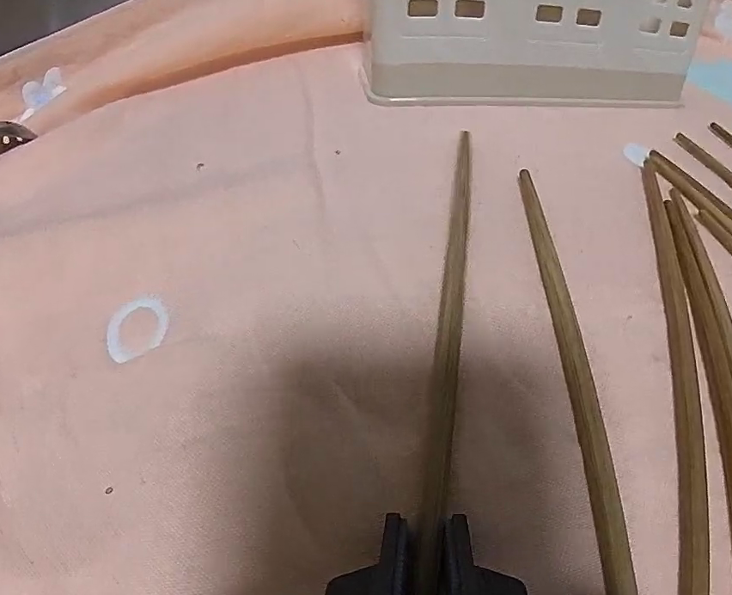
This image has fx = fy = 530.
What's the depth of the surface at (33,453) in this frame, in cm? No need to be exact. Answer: 14
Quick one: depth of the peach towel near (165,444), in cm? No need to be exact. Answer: 14
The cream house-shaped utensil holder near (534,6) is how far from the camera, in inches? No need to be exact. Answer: 9
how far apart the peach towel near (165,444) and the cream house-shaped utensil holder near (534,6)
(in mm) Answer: 242
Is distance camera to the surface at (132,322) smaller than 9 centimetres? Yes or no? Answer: no
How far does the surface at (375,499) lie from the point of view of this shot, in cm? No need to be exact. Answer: 12
